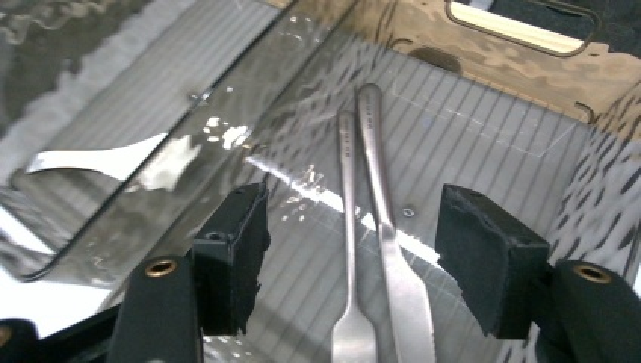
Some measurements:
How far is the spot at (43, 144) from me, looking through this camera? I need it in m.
~0.251 m.

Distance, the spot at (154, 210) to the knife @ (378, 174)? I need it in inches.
~5.1 in.

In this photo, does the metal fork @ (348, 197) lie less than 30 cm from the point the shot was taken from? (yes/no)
Yes.

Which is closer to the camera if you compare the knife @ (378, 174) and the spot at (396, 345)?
The spot at (396, 345).

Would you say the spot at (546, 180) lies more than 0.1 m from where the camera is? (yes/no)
Yes.

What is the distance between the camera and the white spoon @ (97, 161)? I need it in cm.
~22.1 cm.

